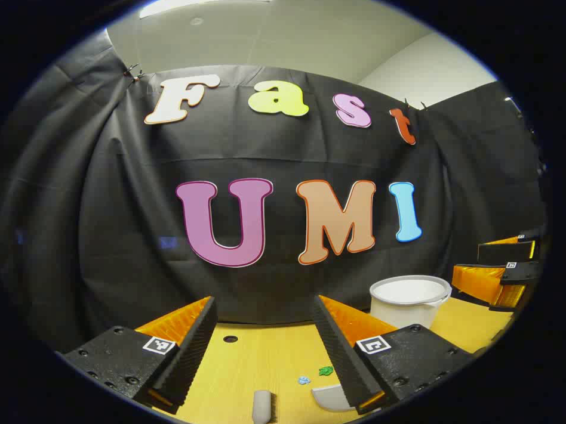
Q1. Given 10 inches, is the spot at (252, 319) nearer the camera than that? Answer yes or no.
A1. No

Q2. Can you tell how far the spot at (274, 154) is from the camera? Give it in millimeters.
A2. Around 562 millimeters

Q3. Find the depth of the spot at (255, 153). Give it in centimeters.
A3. Around 55.4 centimeters

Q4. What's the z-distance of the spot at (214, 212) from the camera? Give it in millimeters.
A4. Around 511 millimeters

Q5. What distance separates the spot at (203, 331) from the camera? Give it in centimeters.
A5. Around 9.1 centimeters

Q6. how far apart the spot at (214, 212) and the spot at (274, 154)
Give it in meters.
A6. Around 0.270 meters

